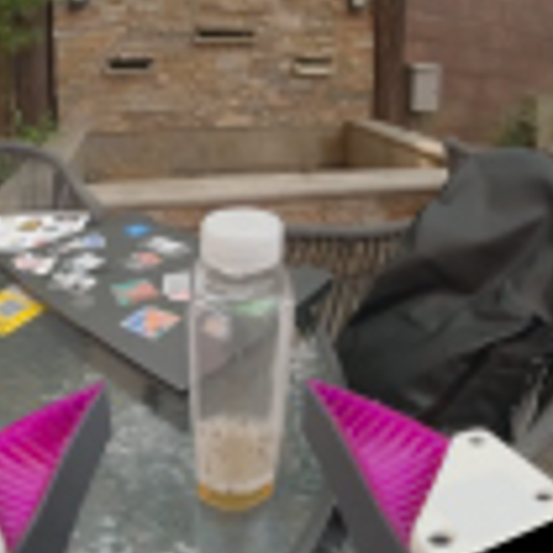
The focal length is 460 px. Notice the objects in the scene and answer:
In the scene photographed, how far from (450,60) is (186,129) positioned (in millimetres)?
2414

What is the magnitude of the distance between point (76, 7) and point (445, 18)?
3053mm

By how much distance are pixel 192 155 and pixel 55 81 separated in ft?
3.760

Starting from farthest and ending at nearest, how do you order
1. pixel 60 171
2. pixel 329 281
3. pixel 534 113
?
1. pixel 534 113
2. pixel 60 171
3. pixel 329 281

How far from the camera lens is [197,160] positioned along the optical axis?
3.264 meters

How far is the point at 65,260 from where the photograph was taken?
0.529 metres

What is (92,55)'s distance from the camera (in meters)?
2.740

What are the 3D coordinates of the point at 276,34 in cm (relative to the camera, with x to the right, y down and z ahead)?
(4.3, -175.7, 304.6)

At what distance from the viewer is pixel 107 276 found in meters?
0.505

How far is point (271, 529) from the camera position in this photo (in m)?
0.268

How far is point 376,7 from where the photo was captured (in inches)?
122.85

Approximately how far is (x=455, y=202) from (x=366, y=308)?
18.6 cm

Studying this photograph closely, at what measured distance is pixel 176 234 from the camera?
2.039ft

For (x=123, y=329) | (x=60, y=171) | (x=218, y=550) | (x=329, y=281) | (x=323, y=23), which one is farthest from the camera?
(x=323, y=23)

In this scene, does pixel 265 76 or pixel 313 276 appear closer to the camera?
pixel 313 276

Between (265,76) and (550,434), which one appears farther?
(265,76)

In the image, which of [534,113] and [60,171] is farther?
[534,113]

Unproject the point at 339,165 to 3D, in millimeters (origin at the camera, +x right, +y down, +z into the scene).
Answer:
(525, -875, 3626)

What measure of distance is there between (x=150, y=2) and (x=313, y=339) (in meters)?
3.080

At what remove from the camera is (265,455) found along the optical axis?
0.268m

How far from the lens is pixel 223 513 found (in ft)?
0.906

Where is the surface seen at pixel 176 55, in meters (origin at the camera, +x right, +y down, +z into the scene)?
(-0.678, -1.547, 2.913)

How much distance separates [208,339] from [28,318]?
31.9 cm
